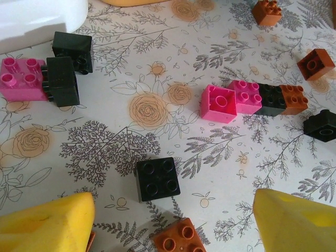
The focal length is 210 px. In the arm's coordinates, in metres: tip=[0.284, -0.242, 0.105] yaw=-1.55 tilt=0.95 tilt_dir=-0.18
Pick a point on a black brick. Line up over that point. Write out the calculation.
Black brick: pixel (157, 178)
Where the gripper would land: (145, 213)
Error right in the image: about 0.006 m
Error up in the image: about 0.025 m
Image right, in the arm's axes = (cos(yaw), sin(yaw)) = (cos(-1.55), sin(-1.55)) = (0.021, -1.000)
Image up, in the arm's axes = (-sin(yaw), cos(yaw)) = (1.000, 0.021)
Move = error right * image right + error up * image up = 0.006 * (0.021, -1.000) + 0.025 * (1.000, 0.021) = (0.025, -0.005) m
New position = tip + move = (0.284, -0.242) + (0.025, -0.005) = (0.309, -0.247) m
Distance to move = sqrt(0.025^2 + (-0.005)^2) = 0.025 m
Lined up to begin with (within 0.02 m)? 0.025 >= 0.02, so no
